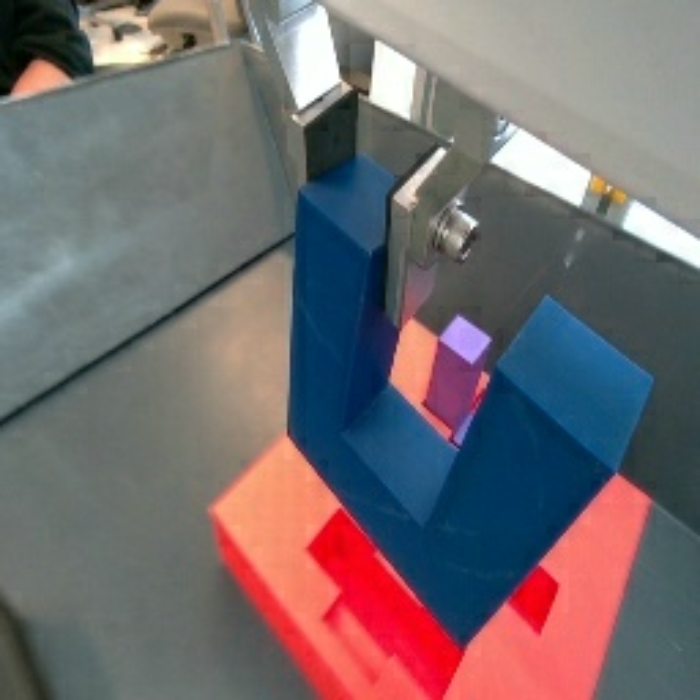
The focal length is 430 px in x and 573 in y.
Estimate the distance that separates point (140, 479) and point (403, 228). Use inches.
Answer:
13.0 in
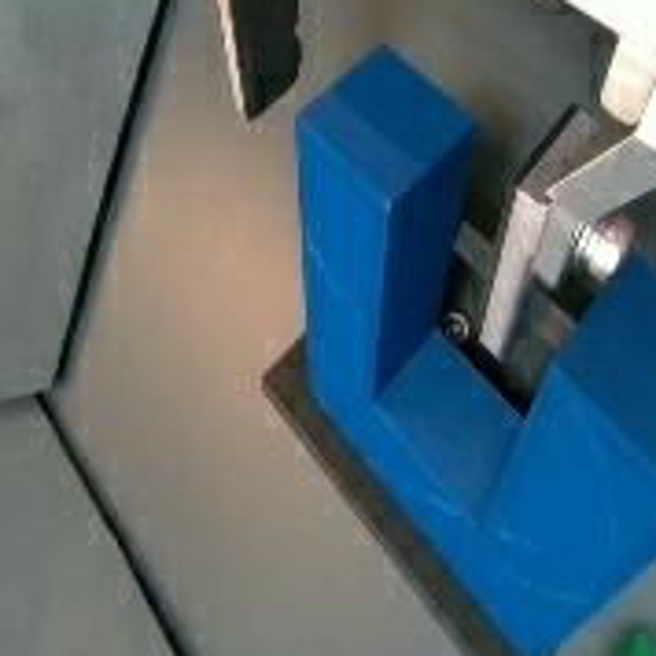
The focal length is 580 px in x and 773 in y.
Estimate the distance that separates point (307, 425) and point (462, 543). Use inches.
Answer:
2.6 in
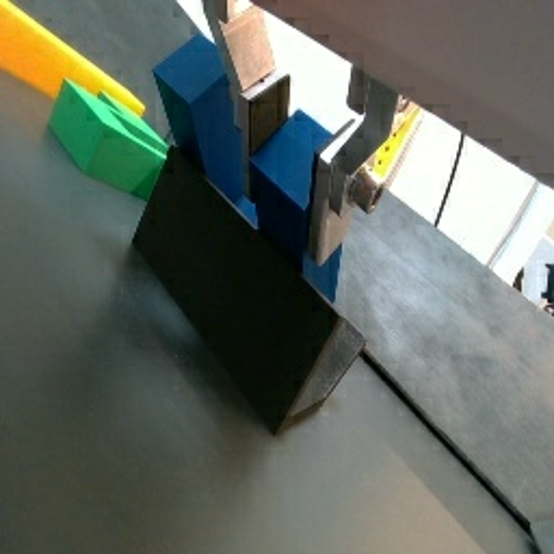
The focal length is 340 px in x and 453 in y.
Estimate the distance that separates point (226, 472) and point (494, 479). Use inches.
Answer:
11.8 in
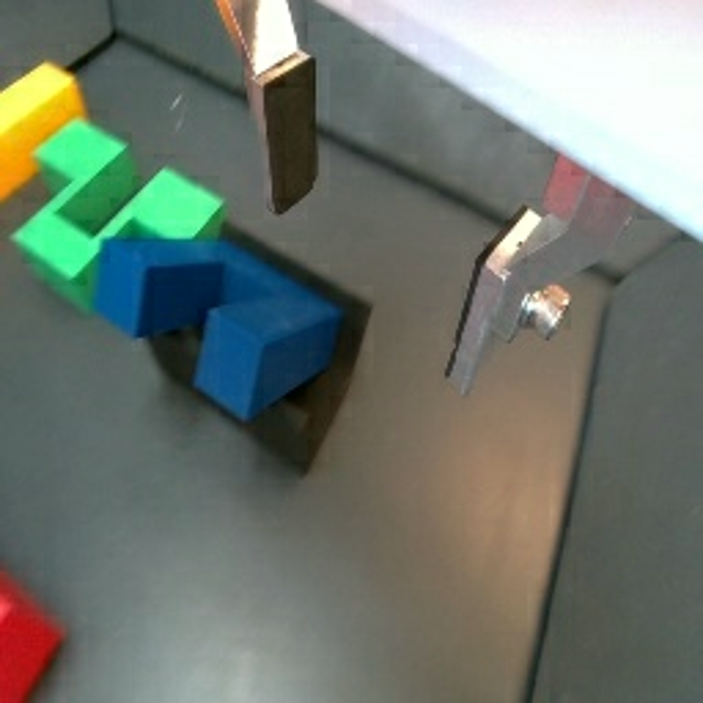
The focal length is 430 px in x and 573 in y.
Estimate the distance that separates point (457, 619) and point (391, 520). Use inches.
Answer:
2.1 in
